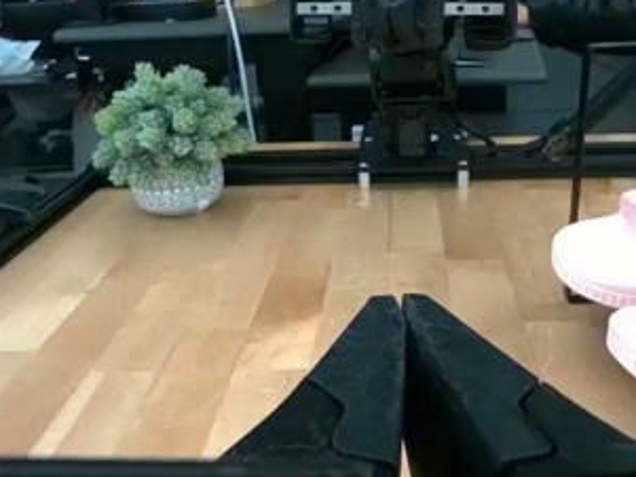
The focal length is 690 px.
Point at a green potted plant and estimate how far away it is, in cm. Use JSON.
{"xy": [170, 127], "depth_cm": 63.2}
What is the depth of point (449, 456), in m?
0.074
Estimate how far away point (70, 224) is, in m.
0.685
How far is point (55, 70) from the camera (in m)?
1.971
